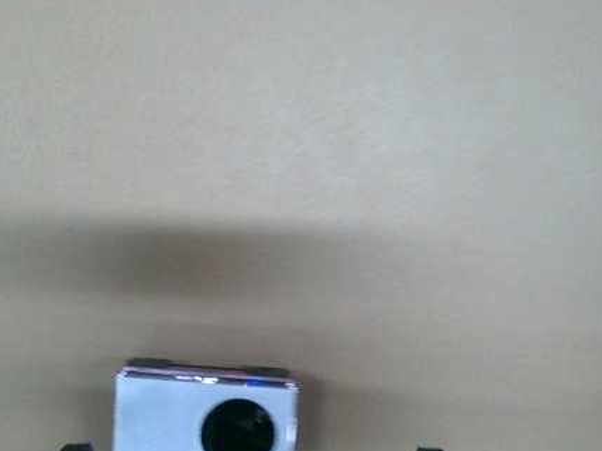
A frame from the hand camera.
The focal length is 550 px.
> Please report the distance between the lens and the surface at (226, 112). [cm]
23.1
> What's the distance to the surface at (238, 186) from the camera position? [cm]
23.3
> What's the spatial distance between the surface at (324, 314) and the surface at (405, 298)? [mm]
36
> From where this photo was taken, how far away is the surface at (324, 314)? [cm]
23.7
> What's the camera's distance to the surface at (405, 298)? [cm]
23.8
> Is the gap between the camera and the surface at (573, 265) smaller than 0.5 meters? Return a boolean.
true
